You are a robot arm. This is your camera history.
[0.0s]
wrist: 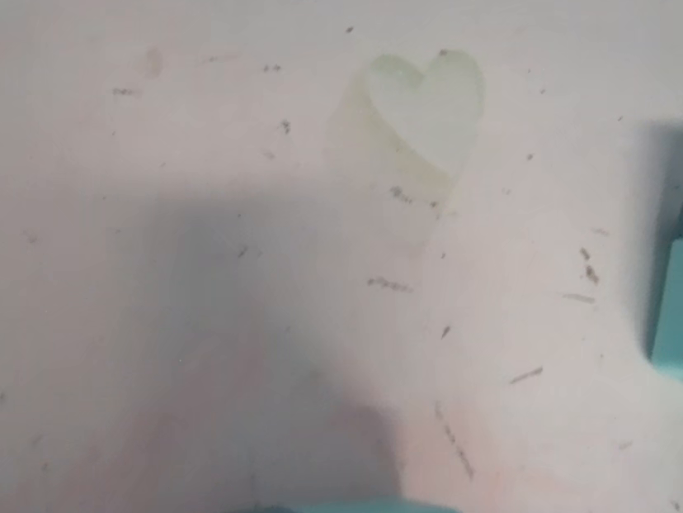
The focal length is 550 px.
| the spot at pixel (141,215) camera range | 124 mm |
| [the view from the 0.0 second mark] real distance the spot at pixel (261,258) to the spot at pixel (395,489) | 58 mm |
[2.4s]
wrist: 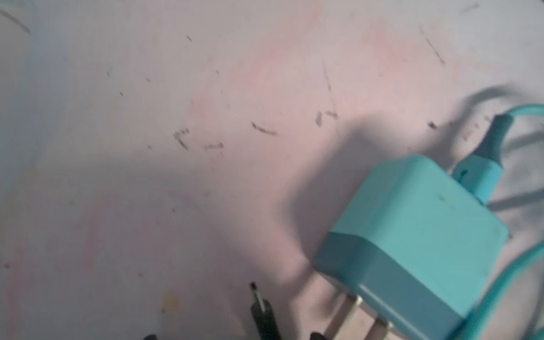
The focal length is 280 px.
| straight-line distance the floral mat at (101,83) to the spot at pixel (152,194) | 42 mm |
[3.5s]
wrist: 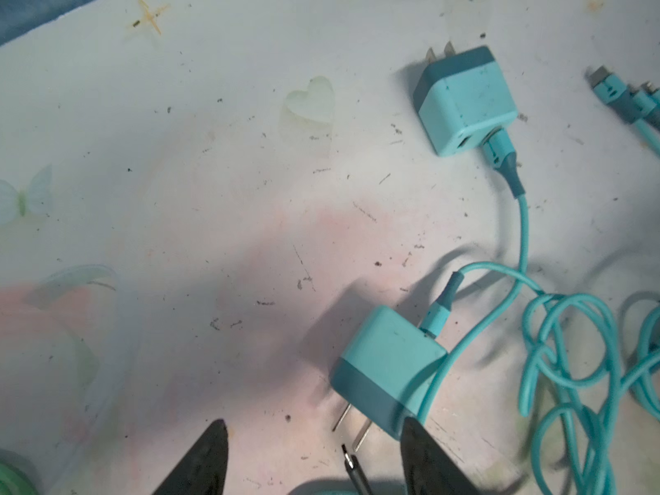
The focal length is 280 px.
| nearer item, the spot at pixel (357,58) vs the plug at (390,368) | the plug at (390,368) |
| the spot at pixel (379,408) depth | 125 mm |
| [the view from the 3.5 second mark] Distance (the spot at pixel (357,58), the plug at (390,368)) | 190 mm |
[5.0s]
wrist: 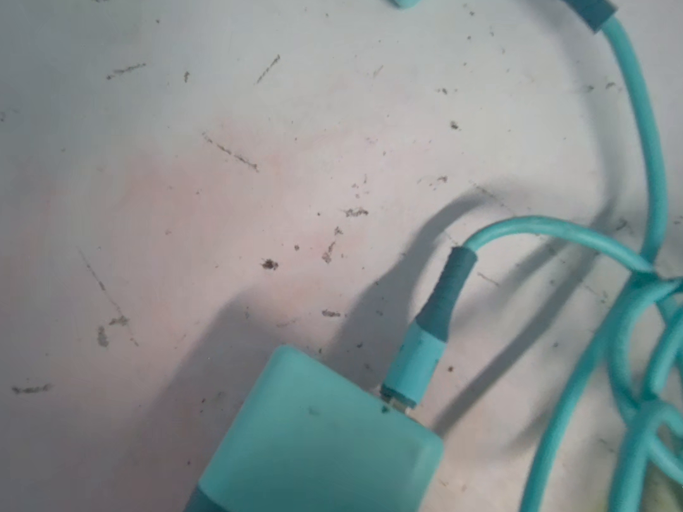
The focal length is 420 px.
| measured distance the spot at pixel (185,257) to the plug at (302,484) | 63 mm |
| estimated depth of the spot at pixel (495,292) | 116 mm |
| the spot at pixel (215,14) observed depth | 125 mm |
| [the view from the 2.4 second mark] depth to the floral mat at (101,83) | 96 mm |
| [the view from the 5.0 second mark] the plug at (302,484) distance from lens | 80 mm |
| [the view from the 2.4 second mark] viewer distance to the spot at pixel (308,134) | 113 mm |
